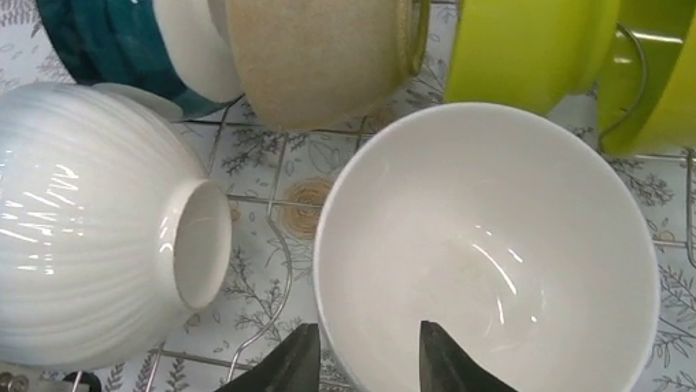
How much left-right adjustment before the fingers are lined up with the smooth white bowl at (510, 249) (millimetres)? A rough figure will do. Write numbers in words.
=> right fifty-five millimetres
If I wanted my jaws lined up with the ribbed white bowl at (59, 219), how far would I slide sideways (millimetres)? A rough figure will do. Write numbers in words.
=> left one hundred millimetres
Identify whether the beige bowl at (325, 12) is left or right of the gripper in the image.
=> left
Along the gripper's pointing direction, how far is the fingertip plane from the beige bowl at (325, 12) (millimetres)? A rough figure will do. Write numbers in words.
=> one hundred nineteen millimetres
